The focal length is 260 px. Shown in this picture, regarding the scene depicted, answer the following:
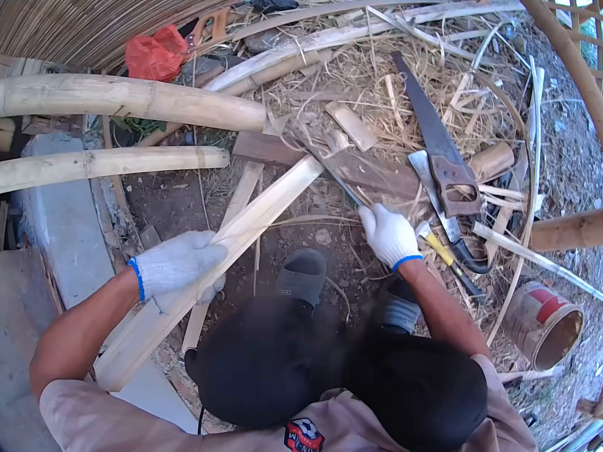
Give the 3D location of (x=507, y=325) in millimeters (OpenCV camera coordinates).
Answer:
(526, 270, 471)

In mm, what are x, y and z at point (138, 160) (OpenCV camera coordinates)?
(-320, -121, 416)

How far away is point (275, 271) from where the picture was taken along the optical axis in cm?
61.5

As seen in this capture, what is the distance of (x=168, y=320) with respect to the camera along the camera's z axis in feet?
0.938

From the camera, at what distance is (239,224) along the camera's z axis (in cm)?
39.4

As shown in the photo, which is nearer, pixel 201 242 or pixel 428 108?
pixel 201 242

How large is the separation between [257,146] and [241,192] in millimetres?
114

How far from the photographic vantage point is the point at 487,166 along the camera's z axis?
0.447 meters

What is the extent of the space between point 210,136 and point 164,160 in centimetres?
19.0

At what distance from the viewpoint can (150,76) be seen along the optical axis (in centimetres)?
51.2

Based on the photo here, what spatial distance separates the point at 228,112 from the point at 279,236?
0.314 metres

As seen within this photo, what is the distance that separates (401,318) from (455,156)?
1.227 feet

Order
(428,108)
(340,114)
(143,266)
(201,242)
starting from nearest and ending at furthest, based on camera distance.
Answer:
(143,266)
(201,242)
(428,108)
(340,114)

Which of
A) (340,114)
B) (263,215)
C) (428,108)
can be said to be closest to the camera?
(263,215)

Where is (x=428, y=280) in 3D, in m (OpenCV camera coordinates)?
(0.215, 0.095, 0.397)

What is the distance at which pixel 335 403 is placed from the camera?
10.32 inches

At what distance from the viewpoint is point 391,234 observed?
45.5 cm

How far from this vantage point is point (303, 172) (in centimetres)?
49.2

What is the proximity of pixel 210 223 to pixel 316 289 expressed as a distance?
0.976ft

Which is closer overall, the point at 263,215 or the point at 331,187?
the point at 263,215

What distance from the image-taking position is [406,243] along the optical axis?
1.471 ft

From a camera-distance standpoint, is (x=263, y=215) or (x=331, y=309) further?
(x=331, y=309)

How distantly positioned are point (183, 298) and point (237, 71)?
0.532m
